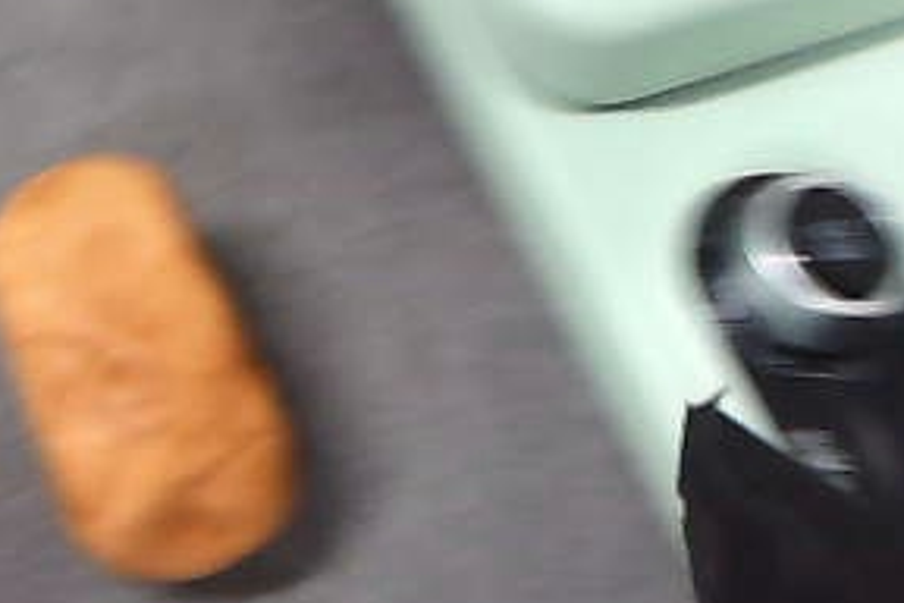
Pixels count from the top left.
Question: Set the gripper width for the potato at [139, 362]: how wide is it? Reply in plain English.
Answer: Measured across, the potato at [139, 362] comes to 5.0 centimetres.

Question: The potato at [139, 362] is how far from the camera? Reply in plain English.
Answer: The z-distance from the camera to the potato at [139, 362] is 29.3 centimetres.

